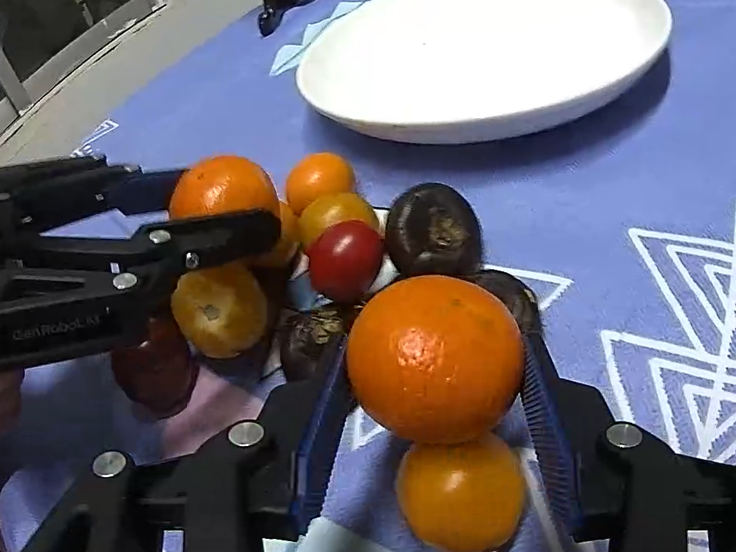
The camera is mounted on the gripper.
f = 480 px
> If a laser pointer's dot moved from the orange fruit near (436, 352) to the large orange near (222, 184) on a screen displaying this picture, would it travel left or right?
Left.
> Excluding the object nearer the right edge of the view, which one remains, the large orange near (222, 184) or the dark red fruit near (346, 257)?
The large orange.
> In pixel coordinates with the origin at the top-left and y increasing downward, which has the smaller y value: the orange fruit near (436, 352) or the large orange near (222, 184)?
The large orange.
